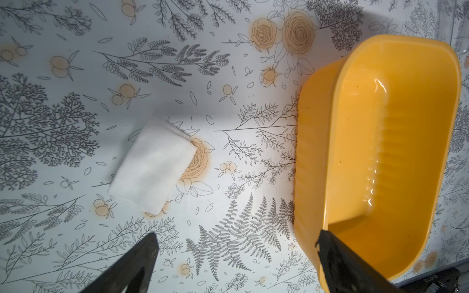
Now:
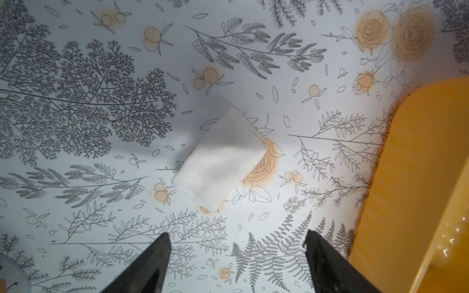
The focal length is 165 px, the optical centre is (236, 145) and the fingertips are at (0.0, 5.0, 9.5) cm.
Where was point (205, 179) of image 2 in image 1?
[141, 185]
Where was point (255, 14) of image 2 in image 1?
[158, 33]
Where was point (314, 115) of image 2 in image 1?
[233, 110]
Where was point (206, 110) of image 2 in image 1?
[130, 122]
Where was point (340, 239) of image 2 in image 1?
[284, 212]
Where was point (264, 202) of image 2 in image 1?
[207, 194]
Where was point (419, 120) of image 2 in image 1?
[309, 100]
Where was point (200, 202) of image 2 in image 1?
[143, 208]
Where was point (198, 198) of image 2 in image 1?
[139, 205]
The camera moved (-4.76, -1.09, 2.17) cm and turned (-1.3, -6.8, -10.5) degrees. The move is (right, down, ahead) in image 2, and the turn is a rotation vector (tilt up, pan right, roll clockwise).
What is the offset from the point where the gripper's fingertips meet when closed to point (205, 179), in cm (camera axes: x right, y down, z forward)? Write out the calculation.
In image 1: (141, 185)
Lens distortion: small
Corrected for the turn = (141, 185) rotated by (1.3, 6.8, 10.5) degrees = (161, 164)
Disparity in x = 161 − 205 = -44 px
Pixels from centre = 161 − 236 = -75 px
Depth = (focal length × move right − pixels from centre × move ahead) ÷ disparity = (165 × (-4.76) − (-75) × 2.17) ÷ (-44) = (-785.4 − (-162.75)) ÷ (-44) = -622.65 ÷ (-44) = 14.2 cm
Right of the camera ≈ -2.7 cm
Down from the camera ≈ 2.7 cm
From the fingertips = (right, down, depth) − fingertips = (-2.7, 2.7, 14.2) − (0.0, 5.0, 9.5) = (-2.7, -2.3, 4.7) cm
Between the fingers? no
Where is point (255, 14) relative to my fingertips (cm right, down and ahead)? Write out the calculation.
In image 1: (158, 33)
Lens distortion: small
Corrected for the turn = (158, 33) rotated by (1.3, 6.8, 10.5) degrees = (201, 22)
Disparity in x = 201 − 255 = -54 px
Pixels from centre = 201 − 236 = -35 px
Depth = (focal length × move right − pixels from centre × move ahead) ÷ disparity = (165 × (-4.76) − (-35) × 2.17) ÷ (-54) = (-785.4 − (-75.95)) ÷ (-54) = -709.45 ÷ (-54) = 13.1 cm
Right of the camera ≈ 1.5 cm
Down from the camera ≈ -9.7 cm
From the fingertips = (right, down, depth) − fingertips = (1.5, -9.7, 13.1) − (0.0, 5.0, 9.5) = (1.5, -14.7, 3.6) cm
Between the fingers? no
